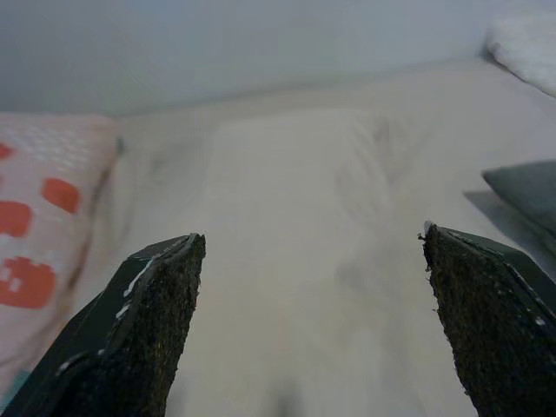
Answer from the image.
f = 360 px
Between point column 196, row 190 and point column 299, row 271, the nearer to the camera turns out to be point column 299, row 271.
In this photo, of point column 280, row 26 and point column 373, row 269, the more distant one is point column 280, row 26.
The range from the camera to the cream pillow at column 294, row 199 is thirty-seven centimetres.
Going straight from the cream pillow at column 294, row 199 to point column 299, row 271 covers nine centimetres.
